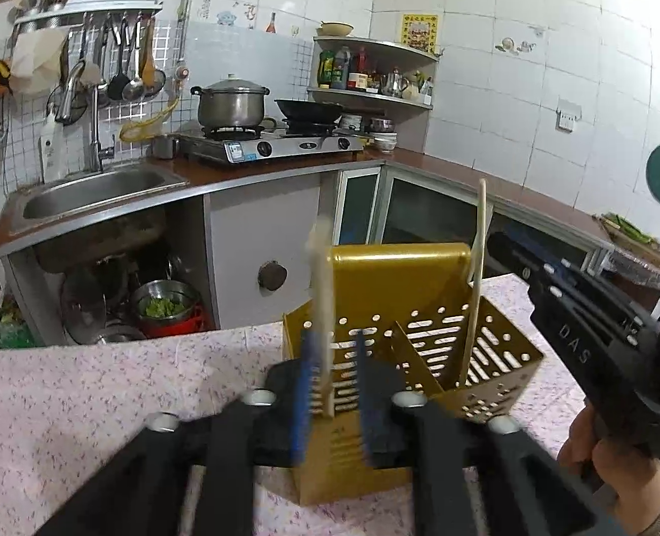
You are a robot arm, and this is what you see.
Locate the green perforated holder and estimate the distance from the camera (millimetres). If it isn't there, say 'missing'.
missing
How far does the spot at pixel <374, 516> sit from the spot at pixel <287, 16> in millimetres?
1842 millimetres.
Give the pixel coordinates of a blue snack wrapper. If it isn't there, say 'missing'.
missing
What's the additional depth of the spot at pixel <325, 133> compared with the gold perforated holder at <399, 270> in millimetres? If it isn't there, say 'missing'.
1096 millimetres.
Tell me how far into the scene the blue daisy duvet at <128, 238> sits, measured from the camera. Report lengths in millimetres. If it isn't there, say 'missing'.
missing
